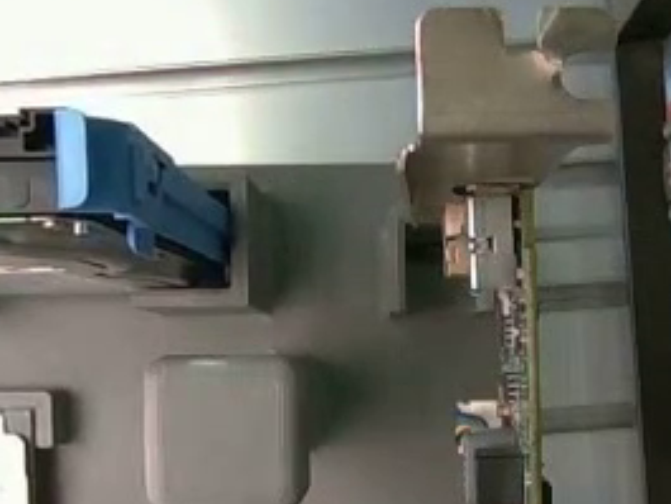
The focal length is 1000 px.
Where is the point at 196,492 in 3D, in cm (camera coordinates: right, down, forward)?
(-2.5, 4.4, 18.0)

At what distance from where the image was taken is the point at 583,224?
32.2cm

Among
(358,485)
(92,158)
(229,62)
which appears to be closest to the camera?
(92,158)

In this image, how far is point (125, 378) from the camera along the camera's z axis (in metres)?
0.324

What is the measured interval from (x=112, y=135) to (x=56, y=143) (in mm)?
10

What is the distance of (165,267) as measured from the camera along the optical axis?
245mm

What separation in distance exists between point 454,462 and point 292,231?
9.0 cm

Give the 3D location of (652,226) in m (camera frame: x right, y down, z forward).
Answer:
(0.097, -0.008, 0.302)

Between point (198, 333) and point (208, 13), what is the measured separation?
10.4 centimetres

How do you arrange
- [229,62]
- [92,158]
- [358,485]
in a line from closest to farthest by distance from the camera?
[92,158], [358,485], [229,62]

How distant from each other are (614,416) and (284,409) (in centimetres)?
16.8

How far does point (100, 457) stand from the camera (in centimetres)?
32.2

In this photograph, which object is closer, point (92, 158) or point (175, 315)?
point (92, 158)

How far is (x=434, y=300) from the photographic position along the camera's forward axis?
0.957 ft

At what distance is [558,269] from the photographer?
32.1 cm

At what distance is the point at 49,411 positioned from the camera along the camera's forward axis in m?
0.314

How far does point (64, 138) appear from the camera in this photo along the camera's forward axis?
168 mm

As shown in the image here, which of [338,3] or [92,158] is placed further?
[338,3]

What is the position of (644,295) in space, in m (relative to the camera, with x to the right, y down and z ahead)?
(0.095, 0.013, 0.301)

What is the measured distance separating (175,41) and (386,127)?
0.074 m

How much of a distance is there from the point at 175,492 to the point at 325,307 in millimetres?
146

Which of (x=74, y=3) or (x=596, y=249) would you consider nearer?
(x=596, y=249)

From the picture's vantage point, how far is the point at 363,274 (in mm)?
322
